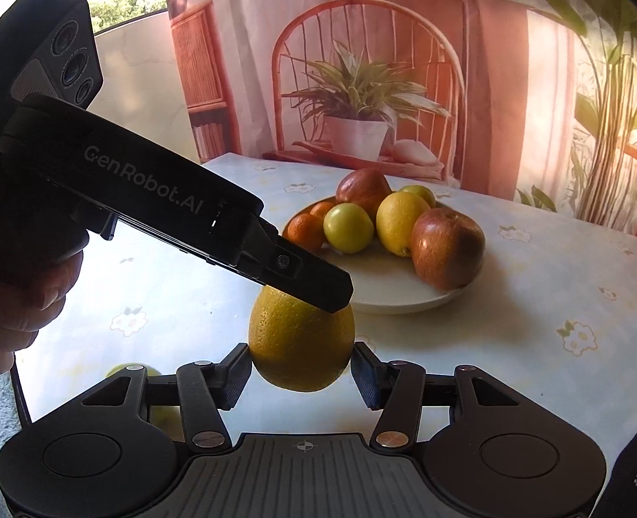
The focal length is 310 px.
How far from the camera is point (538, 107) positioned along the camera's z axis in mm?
381

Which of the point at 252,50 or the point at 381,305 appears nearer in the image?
the point at 381,305

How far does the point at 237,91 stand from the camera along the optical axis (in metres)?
0.663

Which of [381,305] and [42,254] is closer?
[42,254]

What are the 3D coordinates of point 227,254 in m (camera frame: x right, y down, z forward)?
(-0.023, -0.001, 0.077)

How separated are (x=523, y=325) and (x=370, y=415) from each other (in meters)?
0.149

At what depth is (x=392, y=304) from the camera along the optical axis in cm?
21.2

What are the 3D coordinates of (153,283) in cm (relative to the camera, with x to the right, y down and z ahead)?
(-17.6, 2.5, 30.0)

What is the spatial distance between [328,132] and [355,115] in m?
0.076

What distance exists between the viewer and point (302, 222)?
0.294m

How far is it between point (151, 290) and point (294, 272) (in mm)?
250

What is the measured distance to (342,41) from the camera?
1.578 feet

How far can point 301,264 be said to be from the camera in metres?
0.108

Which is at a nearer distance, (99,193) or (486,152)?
(99,193)

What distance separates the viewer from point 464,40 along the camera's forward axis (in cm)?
37.7

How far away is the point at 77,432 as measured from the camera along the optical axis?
4.5cm

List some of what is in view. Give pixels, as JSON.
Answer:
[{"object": "green fruit", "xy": [166, 420]}]

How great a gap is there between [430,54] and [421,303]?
452mm
